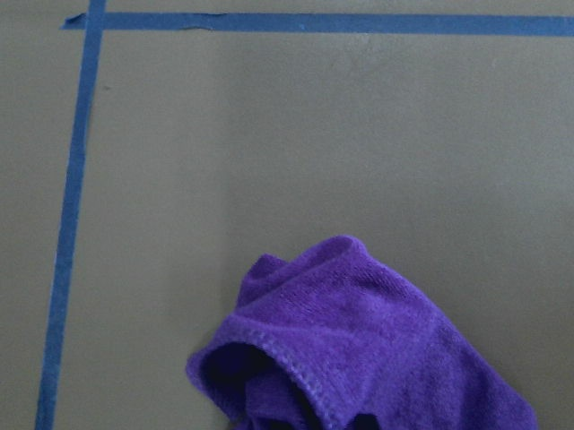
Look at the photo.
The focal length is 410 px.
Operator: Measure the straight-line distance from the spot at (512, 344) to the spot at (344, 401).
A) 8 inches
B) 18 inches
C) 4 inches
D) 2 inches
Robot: C)
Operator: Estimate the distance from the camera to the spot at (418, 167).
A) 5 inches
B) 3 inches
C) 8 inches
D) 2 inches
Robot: C)
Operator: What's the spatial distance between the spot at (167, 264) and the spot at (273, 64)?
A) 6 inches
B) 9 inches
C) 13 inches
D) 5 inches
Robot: D)
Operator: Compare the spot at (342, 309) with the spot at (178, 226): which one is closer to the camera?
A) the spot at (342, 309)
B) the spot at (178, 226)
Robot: A)
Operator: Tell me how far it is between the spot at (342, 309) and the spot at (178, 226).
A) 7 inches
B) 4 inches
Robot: B)
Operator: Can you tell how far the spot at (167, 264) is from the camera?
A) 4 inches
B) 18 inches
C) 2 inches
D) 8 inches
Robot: D)
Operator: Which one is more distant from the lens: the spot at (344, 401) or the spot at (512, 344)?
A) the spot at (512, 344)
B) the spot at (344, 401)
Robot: A)
